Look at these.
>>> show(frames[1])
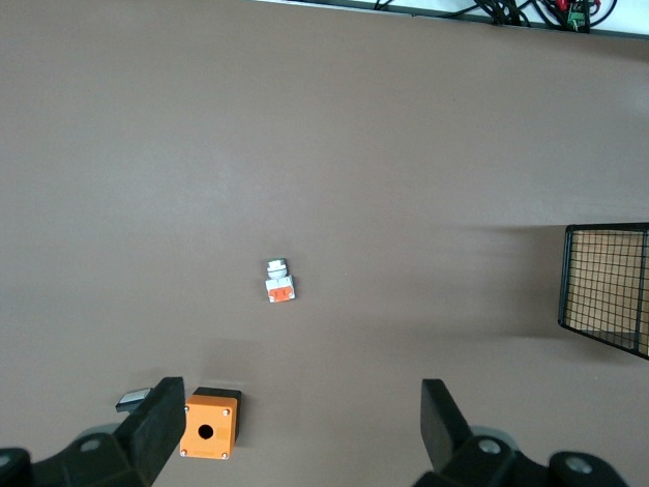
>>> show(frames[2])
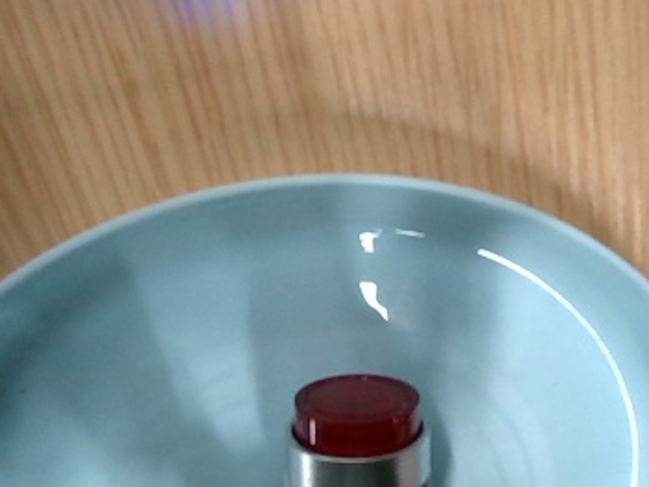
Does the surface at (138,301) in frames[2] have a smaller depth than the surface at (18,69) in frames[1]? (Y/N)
Y.
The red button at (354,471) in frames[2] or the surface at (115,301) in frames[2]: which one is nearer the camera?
red button at (354,471) in frames[2]
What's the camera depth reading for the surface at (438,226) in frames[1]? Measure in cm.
61.5
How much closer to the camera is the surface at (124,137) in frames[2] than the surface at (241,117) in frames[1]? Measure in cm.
47.7
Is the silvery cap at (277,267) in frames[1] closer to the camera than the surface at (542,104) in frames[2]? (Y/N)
N.
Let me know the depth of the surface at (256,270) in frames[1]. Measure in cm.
61.9
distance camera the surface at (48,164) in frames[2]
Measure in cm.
13.6
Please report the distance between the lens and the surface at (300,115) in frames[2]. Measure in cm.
13.7
